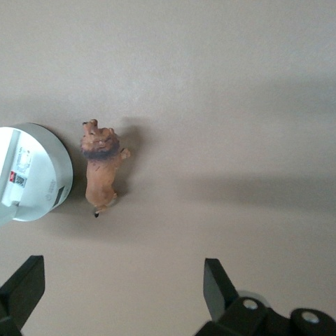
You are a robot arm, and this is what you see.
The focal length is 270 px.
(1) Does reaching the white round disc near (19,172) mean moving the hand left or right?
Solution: Left.
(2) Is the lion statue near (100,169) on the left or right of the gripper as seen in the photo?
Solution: Left.
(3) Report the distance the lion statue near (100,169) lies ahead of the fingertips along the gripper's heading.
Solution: 10.1 centimeters.
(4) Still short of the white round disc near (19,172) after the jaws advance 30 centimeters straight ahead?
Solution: No.
